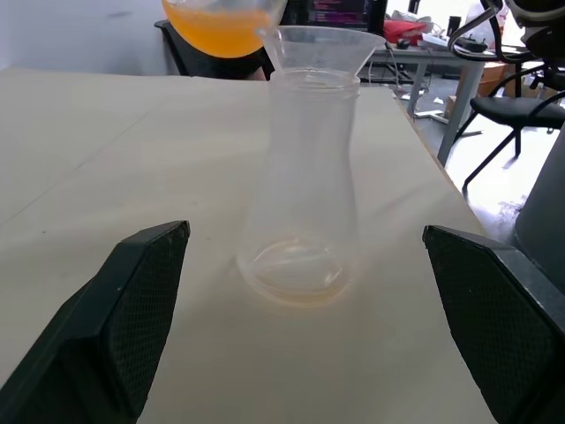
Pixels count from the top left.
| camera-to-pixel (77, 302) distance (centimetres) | 6.0 |
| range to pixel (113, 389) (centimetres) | 6.1 |
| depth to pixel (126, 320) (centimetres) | 6.3 |
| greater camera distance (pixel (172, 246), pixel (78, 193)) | pixel (78, 193) |
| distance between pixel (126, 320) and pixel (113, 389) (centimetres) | 1.2 |
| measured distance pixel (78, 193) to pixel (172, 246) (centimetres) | 26.5 |
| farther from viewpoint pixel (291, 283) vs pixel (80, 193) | pixel (80, 193) |
